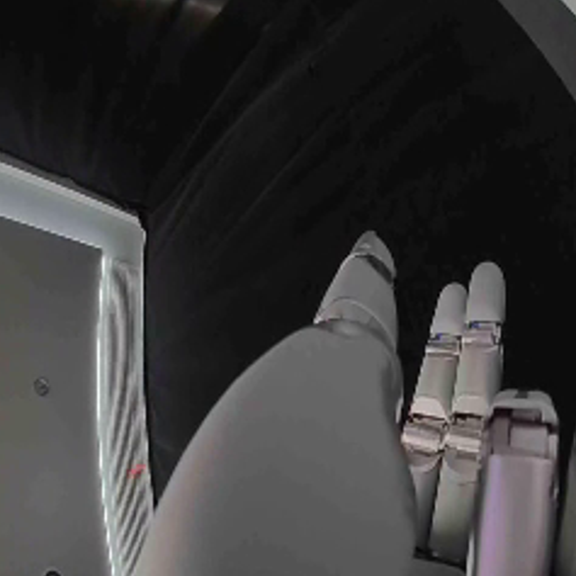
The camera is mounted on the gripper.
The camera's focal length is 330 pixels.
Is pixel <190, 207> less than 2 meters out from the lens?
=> yep
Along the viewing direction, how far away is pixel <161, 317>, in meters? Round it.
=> 1.3
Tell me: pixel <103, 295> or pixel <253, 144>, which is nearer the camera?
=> pixel <253, 144>
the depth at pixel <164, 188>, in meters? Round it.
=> 1.5
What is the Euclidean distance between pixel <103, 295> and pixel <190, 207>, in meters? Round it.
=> 0.6
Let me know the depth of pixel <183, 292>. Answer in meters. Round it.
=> 1.2
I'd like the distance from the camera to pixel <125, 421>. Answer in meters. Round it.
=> 1.3
